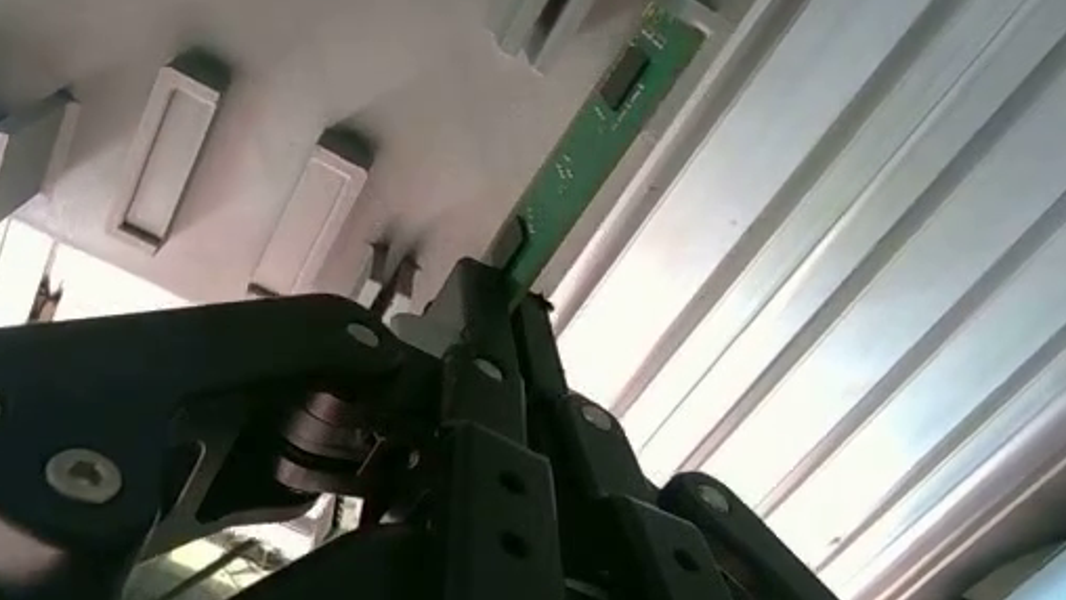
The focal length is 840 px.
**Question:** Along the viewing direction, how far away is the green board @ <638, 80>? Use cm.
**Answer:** 16 cm.

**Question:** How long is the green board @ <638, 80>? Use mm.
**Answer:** 58 mm.

